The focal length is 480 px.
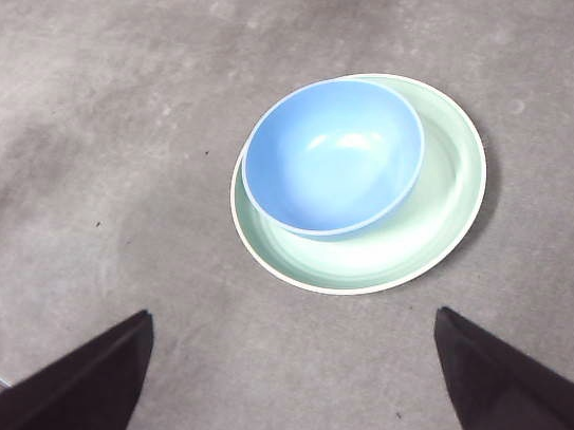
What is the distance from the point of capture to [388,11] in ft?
1.571

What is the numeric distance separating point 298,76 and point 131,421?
0.338m

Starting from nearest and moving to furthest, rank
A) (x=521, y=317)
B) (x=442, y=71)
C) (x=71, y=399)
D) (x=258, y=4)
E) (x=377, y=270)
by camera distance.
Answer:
(x=71, y=399), (x=521, y=317), (x=377, y=270), (x=442, y=71), (x=258, y=4)

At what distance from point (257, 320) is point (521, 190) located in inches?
8.75

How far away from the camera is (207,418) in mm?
344

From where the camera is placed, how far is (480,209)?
358 millimetres

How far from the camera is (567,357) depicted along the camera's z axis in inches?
11.72

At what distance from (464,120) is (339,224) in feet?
0.410

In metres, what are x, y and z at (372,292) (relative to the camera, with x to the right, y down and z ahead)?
(0.059, 0.053, 0.328)

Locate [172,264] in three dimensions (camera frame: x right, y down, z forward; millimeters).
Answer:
(-98, 43, 413)

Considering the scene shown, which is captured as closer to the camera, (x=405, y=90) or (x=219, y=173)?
(x=405, y=90)

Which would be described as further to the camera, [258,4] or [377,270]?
[258,4]

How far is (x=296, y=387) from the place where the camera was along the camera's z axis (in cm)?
33.6

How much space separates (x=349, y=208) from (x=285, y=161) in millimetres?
70

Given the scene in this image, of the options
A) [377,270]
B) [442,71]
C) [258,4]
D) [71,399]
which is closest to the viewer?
[71,399]

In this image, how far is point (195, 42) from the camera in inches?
21.27

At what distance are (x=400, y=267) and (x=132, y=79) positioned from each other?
374mm

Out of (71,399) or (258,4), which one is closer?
(71,399)

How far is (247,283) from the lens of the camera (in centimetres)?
38.5

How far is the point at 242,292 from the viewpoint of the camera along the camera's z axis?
383 mm

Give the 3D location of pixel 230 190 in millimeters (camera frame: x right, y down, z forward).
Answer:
(-51, -22, 433)

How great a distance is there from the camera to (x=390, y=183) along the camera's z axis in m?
0.385
